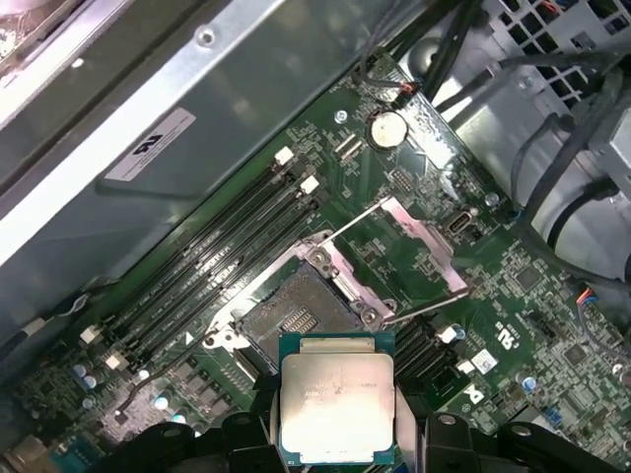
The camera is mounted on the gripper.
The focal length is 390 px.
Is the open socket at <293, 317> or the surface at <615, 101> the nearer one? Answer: the surface at <615, 101>
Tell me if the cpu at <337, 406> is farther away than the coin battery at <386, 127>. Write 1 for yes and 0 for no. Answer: 0
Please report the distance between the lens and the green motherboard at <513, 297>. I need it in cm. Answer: roughly 23.9 cm
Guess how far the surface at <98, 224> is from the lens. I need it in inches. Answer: roughly 5.5 in
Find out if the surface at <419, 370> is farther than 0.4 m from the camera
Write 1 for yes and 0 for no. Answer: 0
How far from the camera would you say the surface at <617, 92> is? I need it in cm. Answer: roughly 15.7 cm
